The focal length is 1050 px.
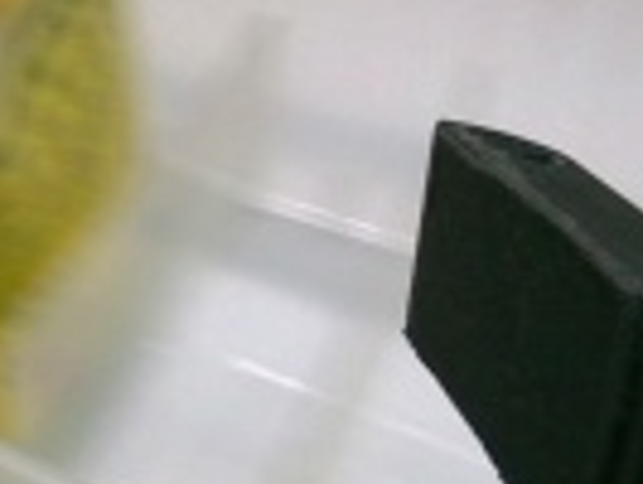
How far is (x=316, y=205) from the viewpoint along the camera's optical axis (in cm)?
29.7

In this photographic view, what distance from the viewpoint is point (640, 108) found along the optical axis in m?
0.26

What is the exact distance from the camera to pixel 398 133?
0.907 ft

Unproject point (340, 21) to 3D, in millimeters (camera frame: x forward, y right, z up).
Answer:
(265, 4, 54)

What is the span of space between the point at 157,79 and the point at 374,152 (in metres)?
0.06

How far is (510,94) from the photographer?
263mm

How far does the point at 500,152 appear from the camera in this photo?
0.327 feet

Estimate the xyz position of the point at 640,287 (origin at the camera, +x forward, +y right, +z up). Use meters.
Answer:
(0.079, 0.021, -0.003)

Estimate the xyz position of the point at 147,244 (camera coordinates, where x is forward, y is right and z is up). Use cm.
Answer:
(28.0, -4.6, -0.1)

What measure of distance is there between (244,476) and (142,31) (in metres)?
0.12

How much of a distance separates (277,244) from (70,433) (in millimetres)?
81

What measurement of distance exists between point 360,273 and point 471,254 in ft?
0.62

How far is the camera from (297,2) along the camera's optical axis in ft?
0.87

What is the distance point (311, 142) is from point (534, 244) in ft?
0.65

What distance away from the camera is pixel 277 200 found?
299mm

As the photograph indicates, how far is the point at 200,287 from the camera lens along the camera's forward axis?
0.911 ft

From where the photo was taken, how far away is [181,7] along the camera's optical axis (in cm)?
27.5
